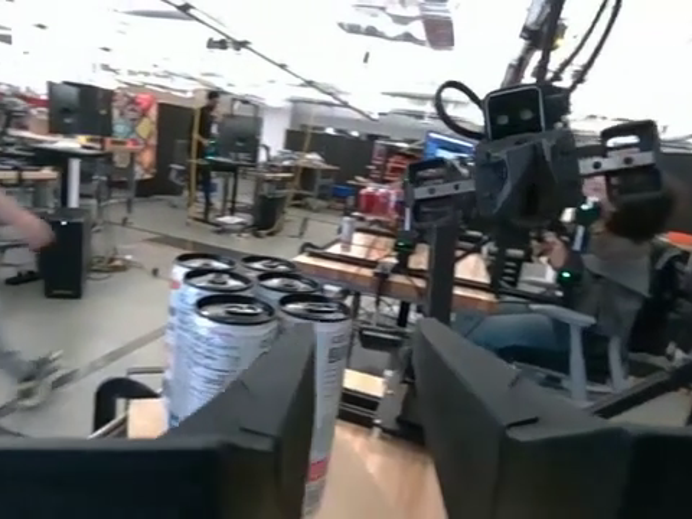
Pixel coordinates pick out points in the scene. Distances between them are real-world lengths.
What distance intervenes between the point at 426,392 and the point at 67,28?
578.6cm

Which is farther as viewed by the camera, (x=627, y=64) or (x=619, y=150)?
(x=627, y=64)

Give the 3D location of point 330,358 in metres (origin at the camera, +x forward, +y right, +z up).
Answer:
(0.313, -0.011, -0.066)

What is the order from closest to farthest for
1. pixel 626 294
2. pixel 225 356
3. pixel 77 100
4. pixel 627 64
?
pixel 225 356 → pixel 626 294 → pixel 77 100 → pixel 627 64

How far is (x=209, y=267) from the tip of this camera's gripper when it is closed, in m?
0.297

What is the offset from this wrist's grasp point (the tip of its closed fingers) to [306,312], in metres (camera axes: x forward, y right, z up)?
(0.208, -0.031, -0.016)

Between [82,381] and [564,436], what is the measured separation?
2.693m

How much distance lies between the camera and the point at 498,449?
0.064m

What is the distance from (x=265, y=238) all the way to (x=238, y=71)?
189.5cm

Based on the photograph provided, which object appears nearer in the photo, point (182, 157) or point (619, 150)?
point (619, 150)

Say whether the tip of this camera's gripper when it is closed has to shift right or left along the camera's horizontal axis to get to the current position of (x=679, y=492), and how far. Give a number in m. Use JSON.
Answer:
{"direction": "right", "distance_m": 0.022}

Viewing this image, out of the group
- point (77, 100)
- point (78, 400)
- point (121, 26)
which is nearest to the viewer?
point (78, 400)

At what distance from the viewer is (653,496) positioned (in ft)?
0.128

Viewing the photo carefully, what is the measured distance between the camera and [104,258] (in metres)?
4.033

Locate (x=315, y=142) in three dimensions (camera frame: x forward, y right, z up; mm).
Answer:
(5359, -362, 1345)

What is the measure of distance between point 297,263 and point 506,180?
1.510 metres

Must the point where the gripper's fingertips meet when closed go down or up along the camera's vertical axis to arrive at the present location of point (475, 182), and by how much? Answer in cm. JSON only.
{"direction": "up", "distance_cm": 8.1}

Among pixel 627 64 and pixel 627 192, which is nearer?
pixel 627 192

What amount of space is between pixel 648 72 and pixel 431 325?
532.3 cm

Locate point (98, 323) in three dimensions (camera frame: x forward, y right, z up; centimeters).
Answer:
(296.8, -162.6, -42.2)

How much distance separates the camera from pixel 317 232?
17.724 ft

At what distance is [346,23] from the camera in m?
4.968

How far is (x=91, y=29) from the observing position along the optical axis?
467.0 centimetres

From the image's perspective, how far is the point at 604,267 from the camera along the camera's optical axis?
1.721m

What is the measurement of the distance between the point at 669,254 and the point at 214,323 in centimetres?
232.6

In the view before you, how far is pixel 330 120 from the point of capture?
527.0cm

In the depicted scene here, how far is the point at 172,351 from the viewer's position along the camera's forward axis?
1.227 ft
